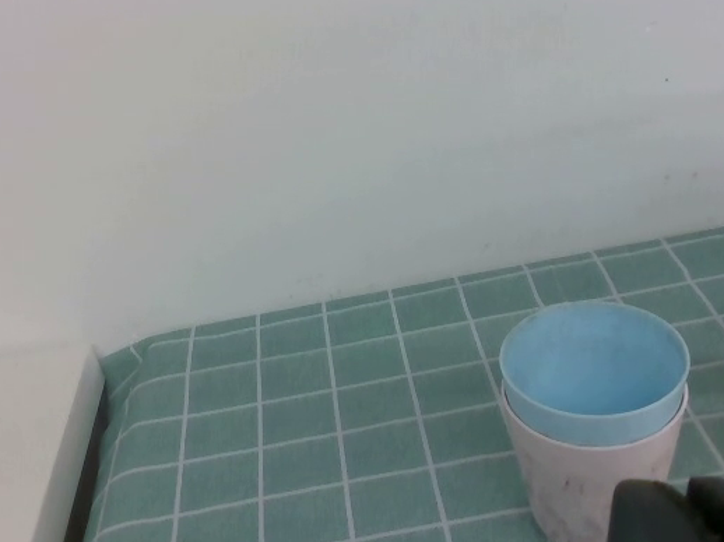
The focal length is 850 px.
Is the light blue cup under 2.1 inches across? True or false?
false

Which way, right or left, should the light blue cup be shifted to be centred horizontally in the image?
left

